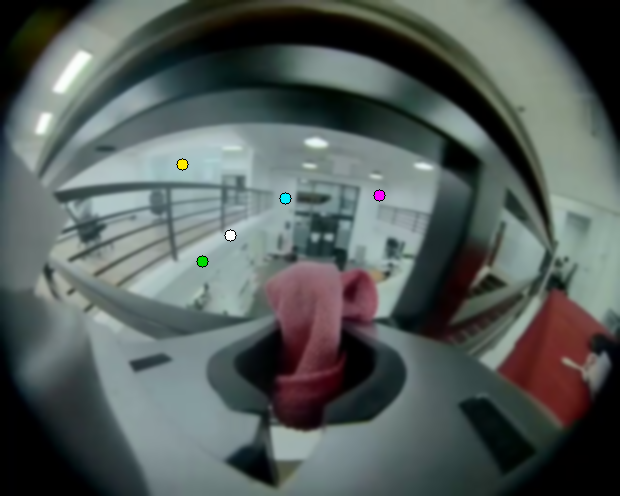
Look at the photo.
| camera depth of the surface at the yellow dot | 12.7 feet |
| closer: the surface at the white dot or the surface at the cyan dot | the surface at the white dot |
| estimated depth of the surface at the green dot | 5.5 feet |
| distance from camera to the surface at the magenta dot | 26.0 feet |
